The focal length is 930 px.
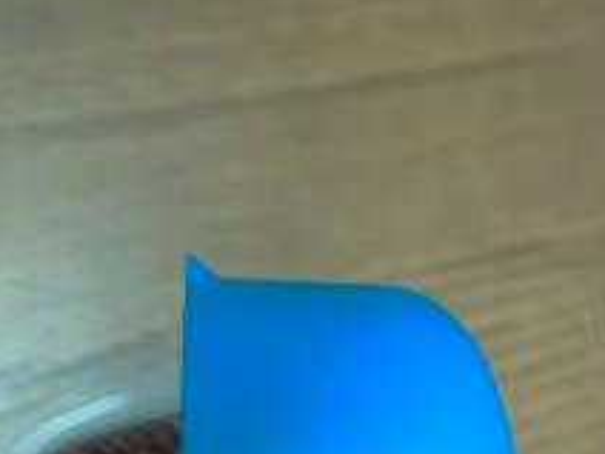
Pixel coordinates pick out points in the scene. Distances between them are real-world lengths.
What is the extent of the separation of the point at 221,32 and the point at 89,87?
61mm

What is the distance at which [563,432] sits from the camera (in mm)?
382

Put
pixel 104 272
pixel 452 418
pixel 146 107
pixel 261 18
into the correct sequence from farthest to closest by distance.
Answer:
pixel 261 18 > pixel 146 107 > pixel 104 272 > pixel 452 418

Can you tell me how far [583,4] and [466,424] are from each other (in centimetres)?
36.7

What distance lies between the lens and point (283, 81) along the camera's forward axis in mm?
390

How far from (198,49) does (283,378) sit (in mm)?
280

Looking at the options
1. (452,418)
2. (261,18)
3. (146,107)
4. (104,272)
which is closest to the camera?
(452,418)

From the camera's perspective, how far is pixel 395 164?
39.4 cm

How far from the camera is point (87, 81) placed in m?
0.364

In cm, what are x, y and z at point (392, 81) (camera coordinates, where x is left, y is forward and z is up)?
(-3.7, 40.6, 6.1)

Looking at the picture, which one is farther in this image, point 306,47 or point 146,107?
point 306,47

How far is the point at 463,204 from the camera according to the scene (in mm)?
399

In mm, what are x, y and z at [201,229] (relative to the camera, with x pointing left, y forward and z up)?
(40, 360, -1)

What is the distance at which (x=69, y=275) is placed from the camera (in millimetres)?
340

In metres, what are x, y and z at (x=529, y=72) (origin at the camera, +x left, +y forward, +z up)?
(-0.099, 0.428, 0.067)

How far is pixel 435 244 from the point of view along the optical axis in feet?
1.277

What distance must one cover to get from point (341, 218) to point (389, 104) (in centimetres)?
5.7

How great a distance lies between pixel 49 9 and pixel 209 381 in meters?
0.284

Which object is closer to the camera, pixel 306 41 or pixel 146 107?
pixel 146 107

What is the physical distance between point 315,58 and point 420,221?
81 millimetres

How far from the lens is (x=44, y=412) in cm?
32.2

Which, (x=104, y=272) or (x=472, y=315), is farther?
(x=472, y=315)

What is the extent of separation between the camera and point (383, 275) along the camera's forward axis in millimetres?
378
